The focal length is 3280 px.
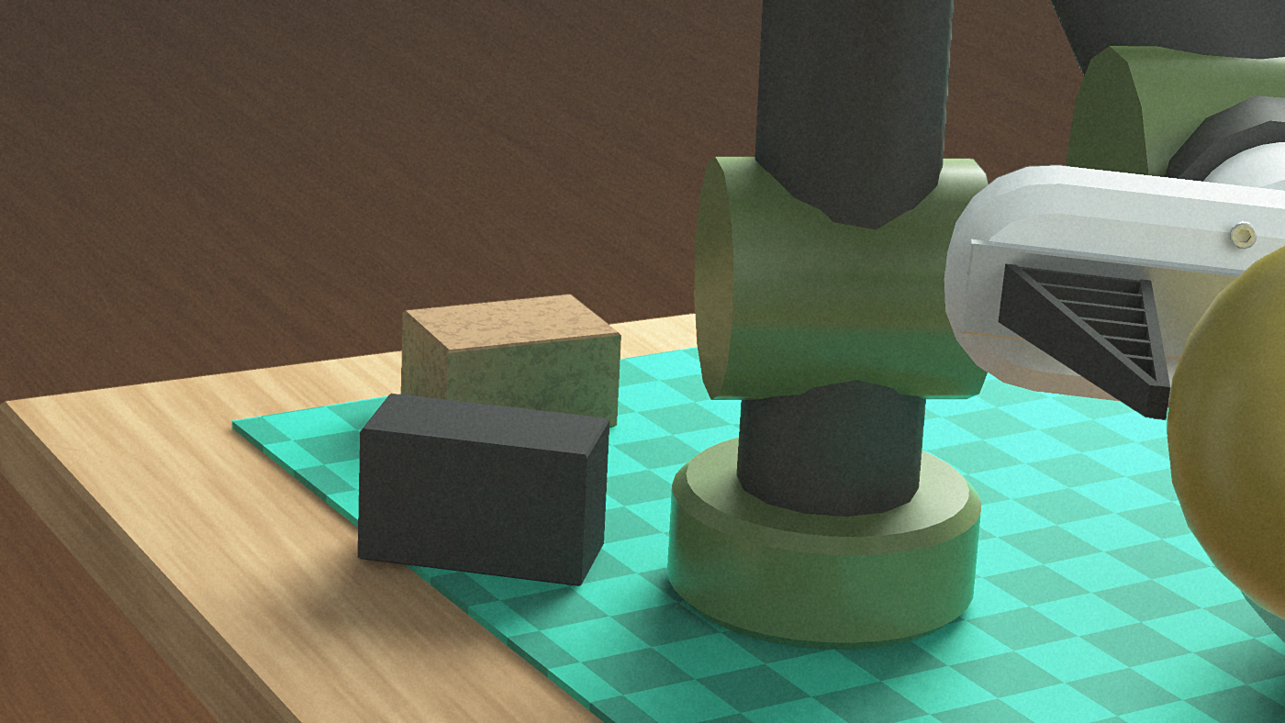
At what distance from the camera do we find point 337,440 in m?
1.07

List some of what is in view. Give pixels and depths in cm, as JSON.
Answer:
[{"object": "box", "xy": [483, 489], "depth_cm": 96.5}]

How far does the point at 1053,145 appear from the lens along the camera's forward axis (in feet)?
14.48

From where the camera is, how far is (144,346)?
137.63 inches

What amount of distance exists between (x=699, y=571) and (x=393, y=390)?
0.701 feet

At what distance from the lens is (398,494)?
97.1 centimetres

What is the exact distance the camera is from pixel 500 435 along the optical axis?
3.173 ft

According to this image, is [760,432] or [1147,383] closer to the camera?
[1147,383]

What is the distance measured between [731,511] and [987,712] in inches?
3.73

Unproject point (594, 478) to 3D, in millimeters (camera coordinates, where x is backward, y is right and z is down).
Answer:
(-970, -14, 35)

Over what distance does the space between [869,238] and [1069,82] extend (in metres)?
3.88

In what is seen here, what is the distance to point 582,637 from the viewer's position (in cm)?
93.6

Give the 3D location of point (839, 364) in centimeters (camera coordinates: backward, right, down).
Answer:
(-91.7, 5.5, 0.1)

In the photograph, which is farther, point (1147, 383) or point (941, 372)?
point (941, 372)

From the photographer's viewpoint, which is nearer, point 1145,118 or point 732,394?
point 1145,118

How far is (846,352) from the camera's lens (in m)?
0.92

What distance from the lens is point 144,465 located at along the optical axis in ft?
3.44

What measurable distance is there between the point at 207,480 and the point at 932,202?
0.26 metres
